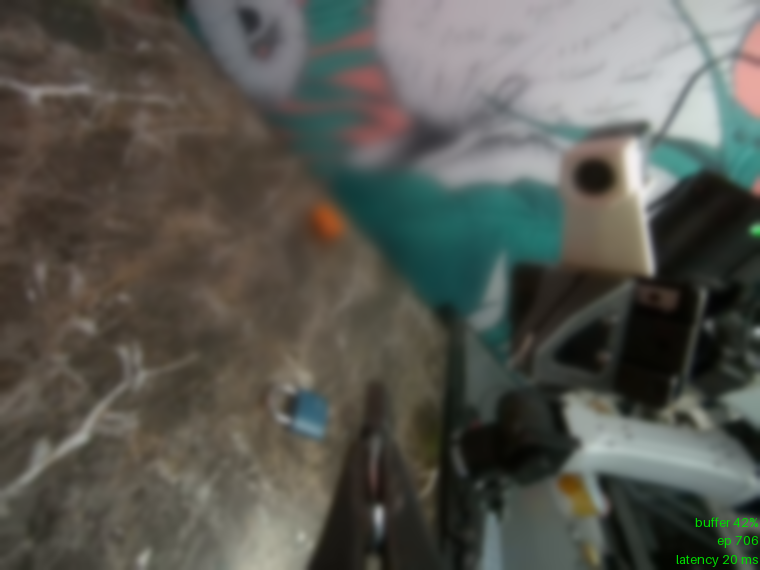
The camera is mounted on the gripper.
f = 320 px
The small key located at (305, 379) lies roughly 25.4 cm from the fingertips.
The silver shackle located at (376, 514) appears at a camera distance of 7.1 cm.
